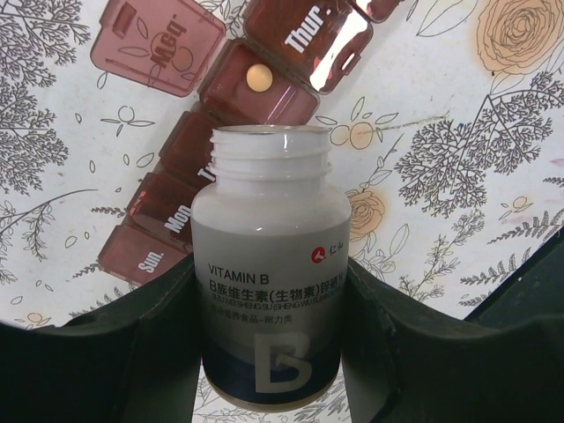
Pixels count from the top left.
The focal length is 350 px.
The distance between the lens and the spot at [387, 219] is eighteen centimetres.
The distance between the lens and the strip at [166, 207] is fifteen centimetres.
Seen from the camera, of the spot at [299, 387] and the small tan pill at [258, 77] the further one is the small tan pill at [258, 77].
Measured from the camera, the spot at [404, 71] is fifteen centimetres away.
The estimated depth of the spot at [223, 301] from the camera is ten centimetres.
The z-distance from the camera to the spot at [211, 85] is fourteen centimetres.
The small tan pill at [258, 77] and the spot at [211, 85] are two centimetres apart.
